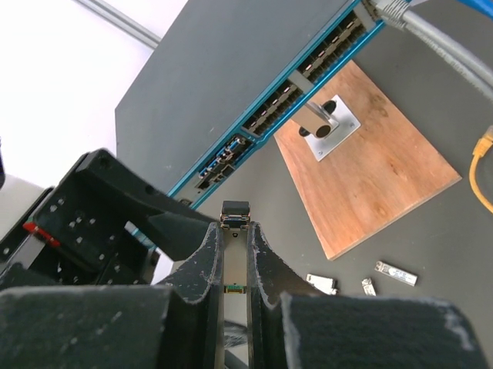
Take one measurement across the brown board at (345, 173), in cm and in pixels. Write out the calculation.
Actual span ~ 22.0 cm
Edge pixels: (306, 209), (406, 119)
Span in the image = sqrt((406 - 306)**2 + (209 - 119)**2) = 135 px
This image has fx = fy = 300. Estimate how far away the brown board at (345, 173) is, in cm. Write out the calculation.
Depth = focal length * actual span / span in the image = 300 * 22.0 / 135 = 48.9 cm
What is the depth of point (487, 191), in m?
0.365
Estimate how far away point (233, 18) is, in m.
0.329
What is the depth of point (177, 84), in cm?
38.3
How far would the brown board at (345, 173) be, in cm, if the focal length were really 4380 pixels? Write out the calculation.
Depth = focal length * actual span / span in the image = 4380 * 22.0 / 135 = 713.8 cm
